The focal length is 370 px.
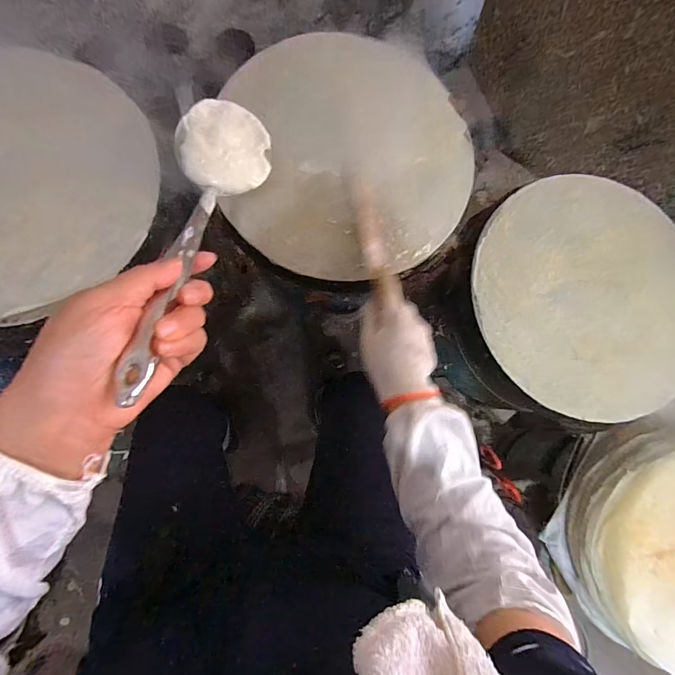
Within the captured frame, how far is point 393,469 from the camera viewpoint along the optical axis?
0.415 metres

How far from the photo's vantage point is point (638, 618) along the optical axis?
575 mm

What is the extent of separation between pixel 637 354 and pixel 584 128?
686 mm

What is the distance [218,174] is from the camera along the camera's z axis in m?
0.383

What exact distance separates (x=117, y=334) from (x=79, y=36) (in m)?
1.122

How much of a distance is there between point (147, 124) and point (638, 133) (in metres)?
0.980

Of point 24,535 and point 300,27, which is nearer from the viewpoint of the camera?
point 24,535

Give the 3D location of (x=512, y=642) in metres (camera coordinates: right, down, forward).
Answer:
(0.129, 0.224, 0.268)

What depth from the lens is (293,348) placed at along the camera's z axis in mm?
1147

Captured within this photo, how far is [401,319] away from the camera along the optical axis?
0.441m

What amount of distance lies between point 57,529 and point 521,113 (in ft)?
4.495

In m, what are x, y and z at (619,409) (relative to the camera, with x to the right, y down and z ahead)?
(0.419, 0.107, 0.541)

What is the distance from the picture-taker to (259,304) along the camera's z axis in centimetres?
115.0

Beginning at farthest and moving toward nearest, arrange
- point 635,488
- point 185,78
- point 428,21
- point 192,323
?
point 428,21
point 185,78
point 635,488
point 192,323

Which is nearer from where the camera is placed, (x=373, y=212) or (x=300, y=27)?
(x=373, y=212)

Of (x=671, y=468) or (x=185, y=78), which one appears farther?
(x=185, y=78)

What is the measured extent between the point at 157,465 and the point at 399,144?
67.2 centimetres

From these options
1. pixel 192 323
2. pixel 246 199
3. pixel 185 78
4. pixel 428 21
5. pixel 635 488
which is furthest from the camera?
pixel 428 21

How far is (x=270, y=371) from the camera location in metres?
1.147

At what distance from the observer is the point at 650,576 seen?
0.595 meters

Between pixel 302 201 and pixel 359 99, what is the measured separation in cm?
17.7

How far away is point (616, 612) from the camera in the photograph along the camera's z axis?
0.585 metres

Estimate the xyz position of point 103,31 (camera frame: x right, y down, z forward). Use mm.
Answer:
(-580, -758, 905)
